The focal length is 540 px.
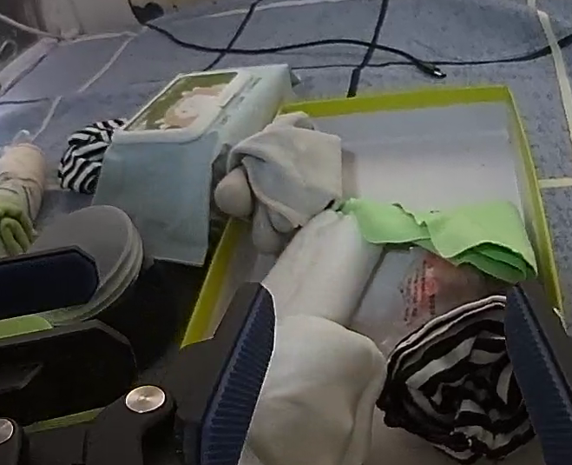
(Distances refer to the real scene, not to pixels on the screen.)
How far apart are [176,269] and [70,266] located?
0.124 metres

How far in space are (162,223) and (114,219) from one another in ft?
0.101

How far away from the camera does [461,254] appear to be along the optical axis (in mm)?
203

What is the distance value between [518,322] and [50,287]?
0.136 meters

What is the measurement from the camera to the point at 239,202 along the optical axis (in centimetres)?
25.2

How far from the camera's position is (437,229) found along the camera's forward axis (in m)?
0.215

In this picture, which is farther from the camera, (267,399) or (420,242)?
(420,242)

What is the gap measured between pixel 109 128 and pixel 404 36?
27.8 centimetres

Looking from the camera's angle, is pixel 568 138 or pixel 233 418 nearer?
pixel 233 418

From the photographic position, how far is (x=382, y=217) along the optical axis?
245 mm

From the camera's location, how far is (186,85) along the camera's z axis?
34.0 cm

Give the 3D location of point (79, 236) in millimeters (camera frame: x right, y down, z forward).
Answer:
(-106, 5, 258)

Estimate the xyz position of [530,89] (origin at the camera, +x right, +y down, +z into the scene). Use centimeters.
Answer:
(17.6, -10.1, 34.6)

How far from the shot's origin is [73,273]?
163 mm

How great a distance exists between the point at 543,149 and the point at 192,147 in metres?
0.211

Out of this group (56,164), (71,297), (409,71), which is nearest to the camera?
(71,297)

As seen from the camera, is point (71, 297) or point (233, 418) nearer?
point (233, 418)

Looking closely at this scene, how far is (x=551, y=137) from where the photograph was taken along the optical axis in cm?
30.5

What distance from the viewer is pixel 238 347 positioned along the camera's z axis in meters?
0.100

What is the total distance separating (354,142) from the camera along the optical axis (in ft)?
1.133

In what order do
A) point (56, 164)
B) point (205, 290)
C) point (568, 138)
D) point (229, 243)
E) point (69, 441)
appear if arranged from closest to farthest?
point (69, 441), point (205, 290), point (229, 243), point (568, 138), point (56, 164)

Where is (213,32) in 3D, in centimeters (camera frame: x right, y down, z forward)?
(-8.9, -22.5, 58.1)

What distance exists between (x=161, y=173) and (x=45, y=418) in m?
0.200
